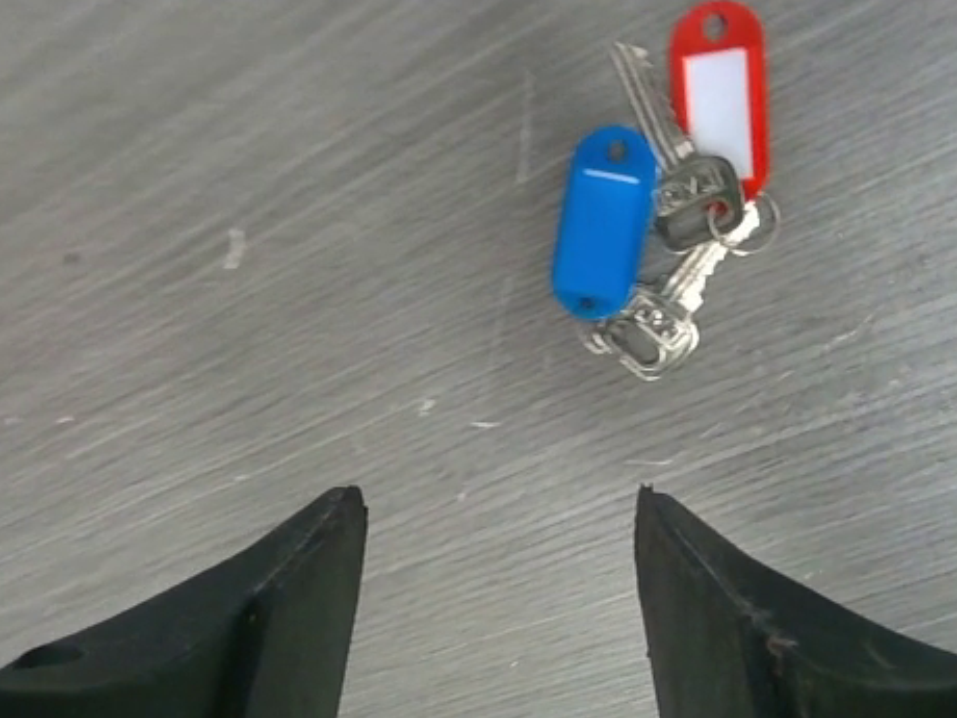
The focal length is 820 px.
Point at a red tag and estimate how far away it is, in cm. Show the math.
Location: (716, 48)
Edges: (673, 102), (764, 98)
Size in pixels = sqrt((764 - 673)**2 + (102 - 98)**2) = 91 px
Physical size ~ 2.1 cm
Distance from the camera = focal length * physical size / size in pixels = 820 * 2.1 / 91 = 18.9 cm
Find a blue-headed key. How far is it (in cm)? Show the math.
Location: (614, 171)
Edges: (586, 320), (622, 127)
Size in pixels = sqrt((622 - 586)**2 + (320 - 127)**2) = 196 px
Physical size ~ 4.9 cm
Distance from the camera = focal length * physical size / size in pixels = 820 * 4.9 / 196 = 20.5 cm
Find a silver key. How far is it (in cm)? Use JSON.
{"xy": [697, 192], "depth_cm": 20.1}
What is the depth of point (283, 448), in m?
0.25
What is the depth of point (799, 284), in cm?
20.5
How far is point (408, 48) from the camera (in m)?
0.21
